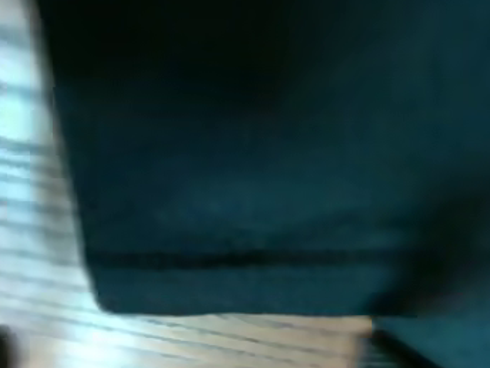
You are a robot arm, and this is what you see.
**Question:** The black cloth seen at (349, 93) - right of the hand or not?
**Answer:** Yep

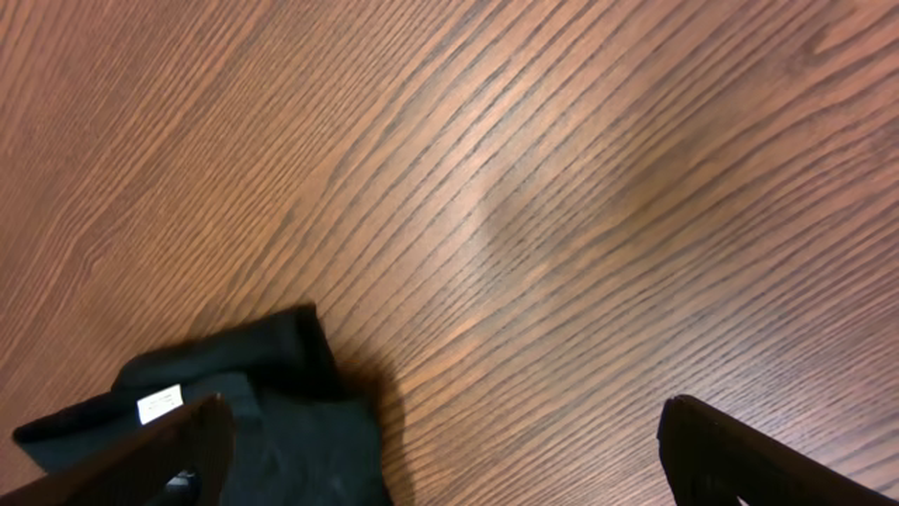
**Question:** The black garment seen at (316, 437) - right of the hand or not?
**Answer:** Nope

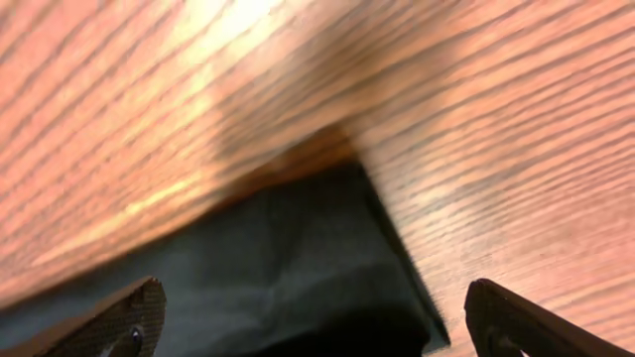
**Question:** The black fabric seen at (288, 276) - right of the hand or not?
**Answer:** Nope

